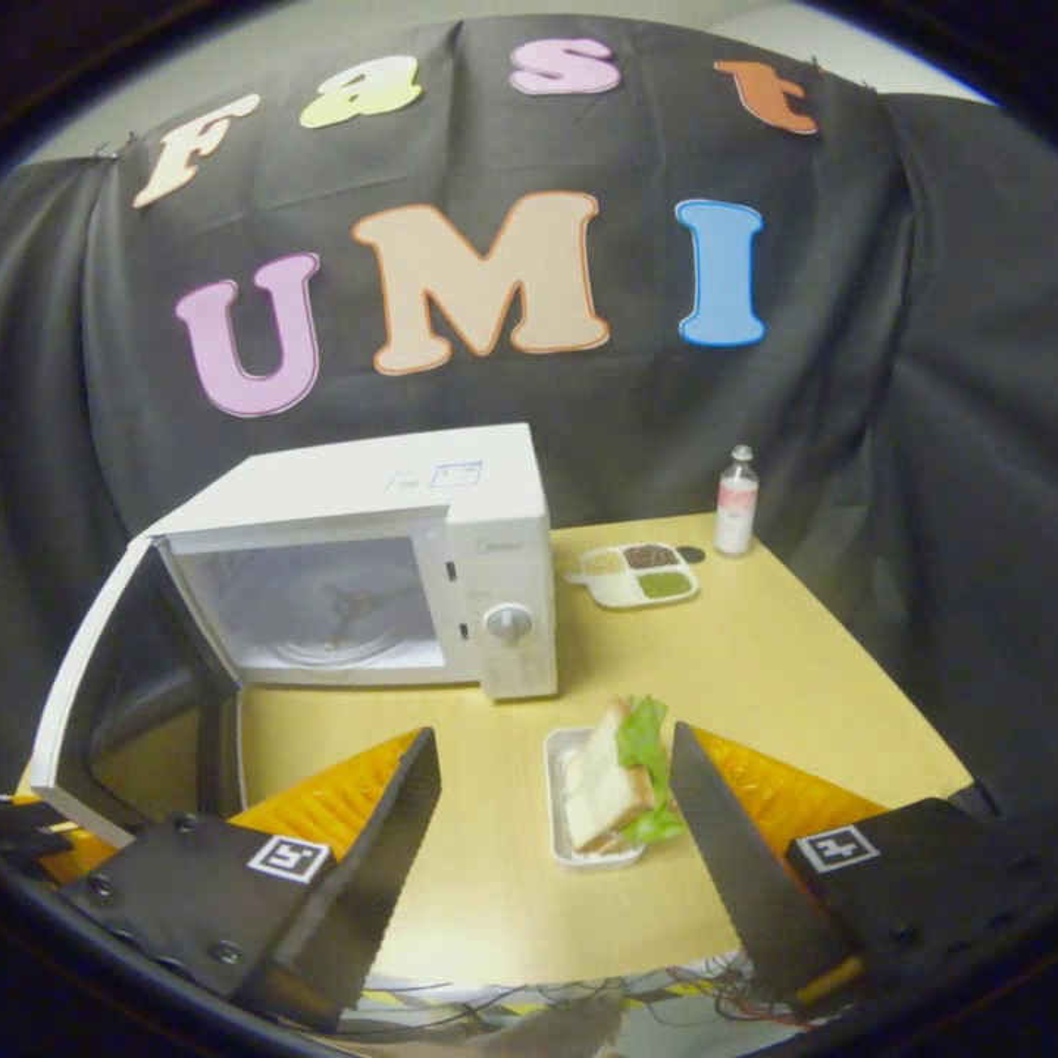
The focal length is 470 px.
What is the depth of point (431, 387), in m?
0.670
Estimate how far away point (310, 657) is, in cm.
49.9
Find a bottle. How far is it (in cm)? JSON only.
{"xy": [735, 503], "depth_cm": 66.0}
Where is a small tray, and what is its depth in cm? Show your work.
Location: (638, 576)
Opposite edges: (574, 583), (690, 569)
Apparent size = sqrt((690 - 574)^2 + (583 - 569)^2) = 117 px
Physical size: about 17.2 cm
Distance = focal length * physical size / apparent size = 470 * 17.2 / 117 = 69.1 cm
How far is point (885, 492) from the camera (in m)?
0.772
